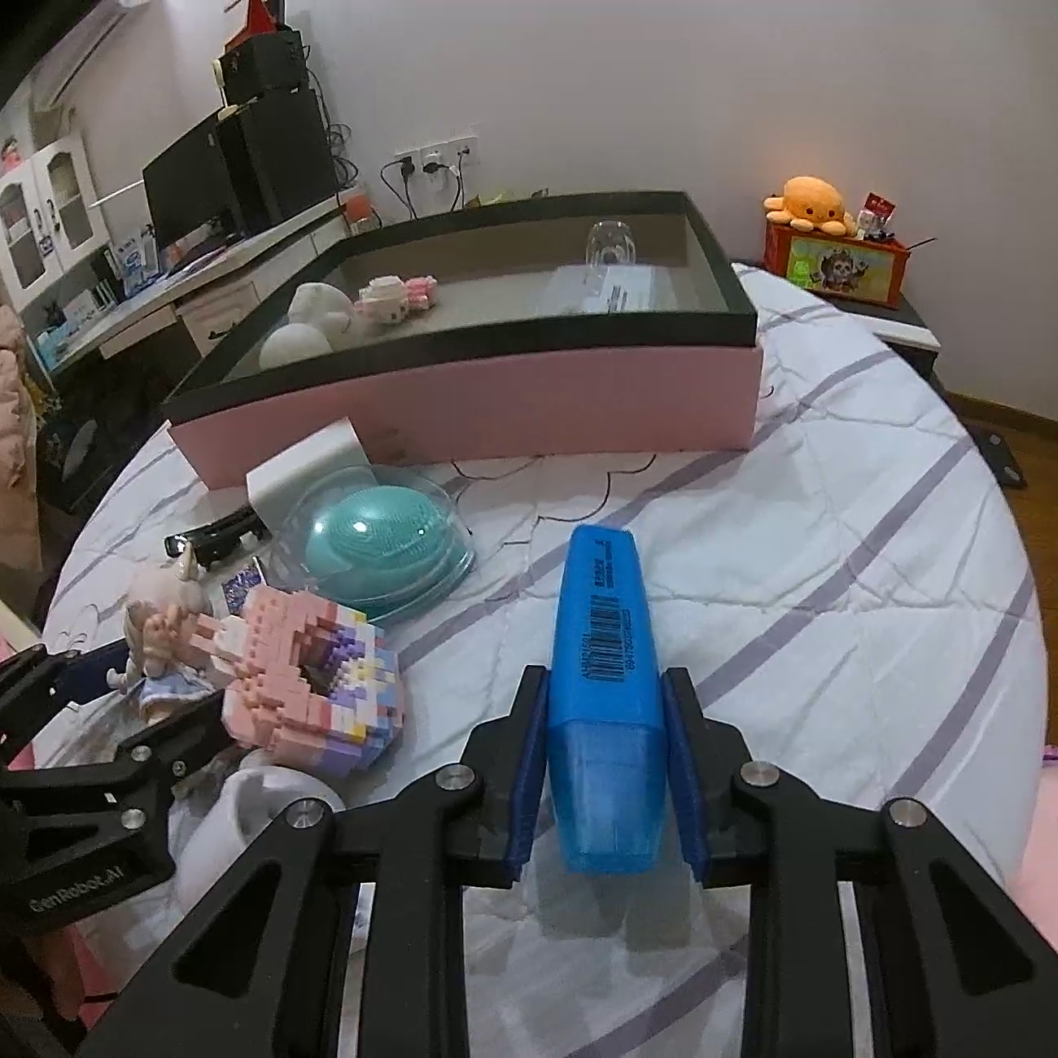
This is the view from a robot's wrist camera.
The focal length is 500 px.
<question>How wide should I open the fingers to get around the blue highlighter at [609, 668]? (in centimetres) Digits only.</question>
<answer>2.6</answer>
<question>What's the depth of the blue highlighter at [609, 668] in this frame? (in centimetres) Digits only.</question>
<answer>11.4</answer>
